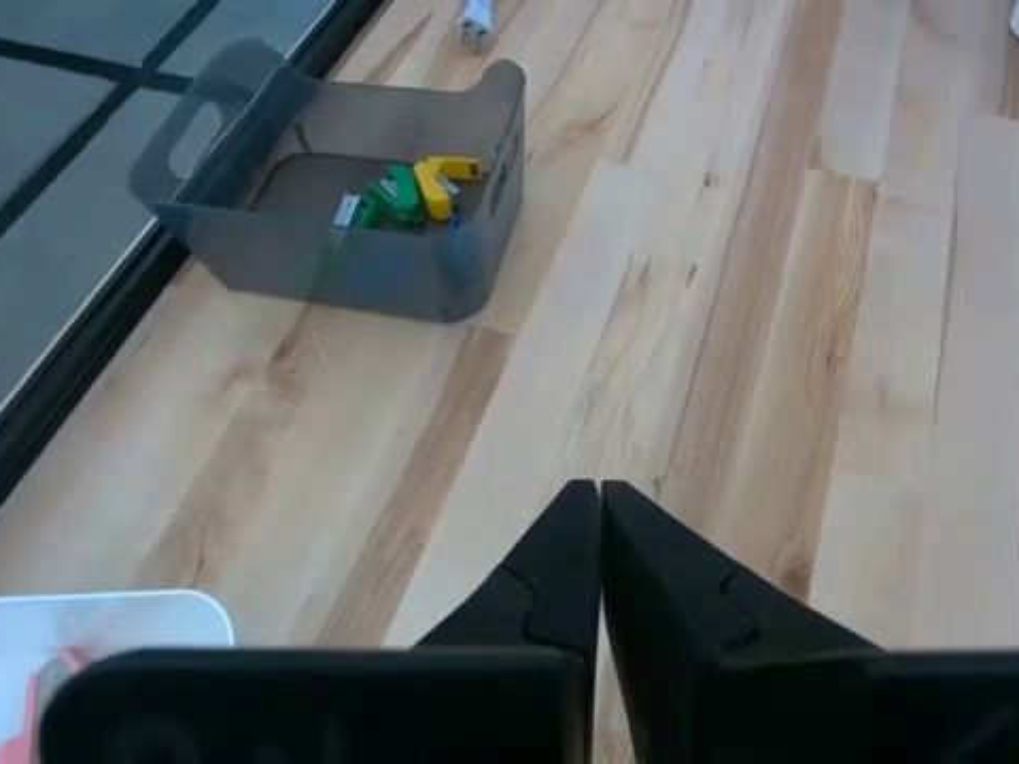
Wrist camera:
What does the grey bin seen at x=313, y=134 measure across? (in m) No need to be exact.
0.21 m
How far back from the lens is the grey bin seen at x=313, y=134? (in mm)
472 mm
